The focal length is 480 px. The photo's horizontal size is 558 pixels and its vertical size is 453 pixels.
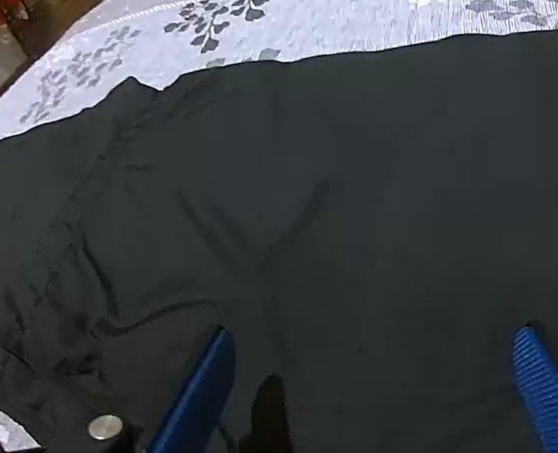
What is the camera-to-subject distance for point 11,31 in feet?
6.176

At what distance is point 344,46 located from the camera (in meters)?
0.356

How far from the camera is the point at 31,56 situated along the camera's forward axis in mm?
2019

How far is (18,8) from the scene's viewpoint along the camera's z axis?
1837 millimetres

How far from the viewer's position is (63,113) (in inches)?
19.97

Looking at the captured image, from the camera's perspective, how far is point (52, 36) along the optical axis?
2.076 m

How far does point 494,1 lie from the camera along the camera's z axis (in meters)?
0.324

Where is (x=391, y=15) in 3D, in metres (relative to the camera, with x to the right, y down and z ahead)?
(0.091, -0.181, 0.369)

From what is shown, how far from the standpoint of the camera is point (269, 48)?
1.318 ft

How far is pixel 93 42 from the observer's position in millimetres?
648
